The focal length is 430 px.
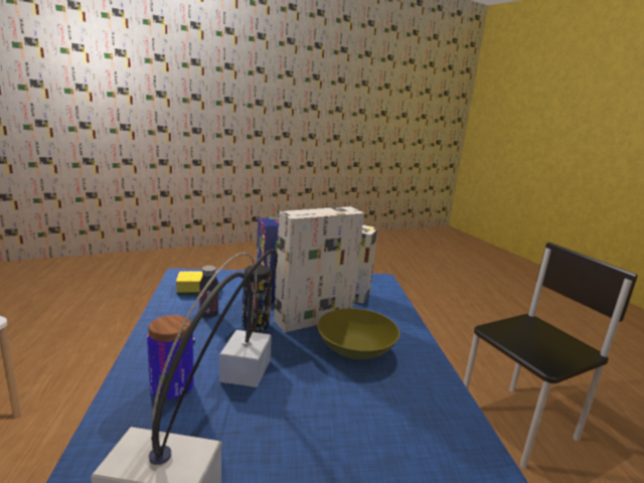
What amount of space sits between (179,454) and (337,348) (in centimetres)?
39.8

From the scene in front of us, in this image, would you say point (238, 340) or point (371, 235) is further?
point (371, 235)

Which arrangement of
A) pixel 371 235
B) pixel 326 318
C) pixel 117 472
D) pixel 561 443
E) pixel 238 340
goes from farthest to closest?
pixel 561 443 → pixel 371 235 → pixel 326 318 → pixel 238 340 → pixel 117 472

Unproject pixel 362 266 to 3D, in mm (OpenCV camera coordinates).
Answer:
(107, 66, 1125)

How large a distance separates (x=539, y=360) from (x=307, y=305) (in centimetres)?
125.8

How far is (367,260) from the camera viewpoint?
1.114 meters

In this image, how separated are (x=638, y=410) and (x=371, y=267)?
6.675ft

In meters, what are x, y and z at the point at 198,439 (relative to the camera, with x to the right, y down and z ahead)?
(-0.152, 0.246, 0.547)

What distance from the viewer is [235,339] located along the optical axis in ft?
2.749

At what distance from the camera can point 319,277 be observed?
98.9 centimetres

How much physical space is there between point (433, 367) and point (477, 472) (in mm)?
265

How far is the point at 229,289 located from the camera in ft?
3.871

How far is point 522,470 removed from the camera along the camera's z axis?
1.784 metres

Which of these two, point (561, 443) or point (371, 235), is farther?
point (561, 443)

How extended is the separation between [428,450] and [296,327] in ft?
1.363

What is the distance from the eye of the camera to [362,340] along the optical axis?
0.971 meters

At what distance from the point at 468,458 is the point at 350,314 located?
41.5cm

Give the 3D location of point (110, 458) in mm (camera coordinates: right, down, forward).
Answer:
(-242, 250, 514)

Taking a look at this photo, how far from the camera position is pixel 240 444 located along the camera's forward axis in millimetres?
674

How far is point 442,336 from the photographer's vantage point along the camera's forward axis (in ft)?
9.150

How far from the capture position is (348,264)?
102.2cm

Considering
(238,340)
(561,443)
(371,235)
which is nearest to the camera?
(238,340)

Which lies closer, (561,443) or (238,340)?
(238,340)
